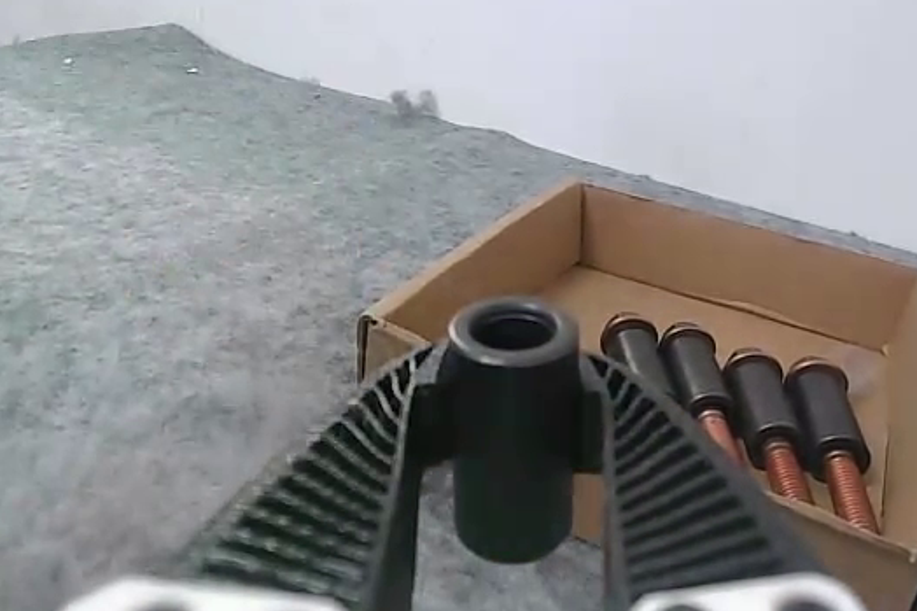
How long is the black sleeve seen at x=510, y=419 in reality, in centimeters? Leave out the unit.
3.9
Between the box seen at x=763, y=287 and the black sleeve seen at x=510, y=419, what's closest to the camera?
black sleeve
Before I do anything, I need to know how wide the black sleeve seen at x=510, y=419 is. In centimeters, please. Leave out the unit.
2.0
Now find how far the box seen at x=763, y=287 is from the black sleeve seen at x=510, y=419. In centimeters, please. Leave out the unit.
24.4
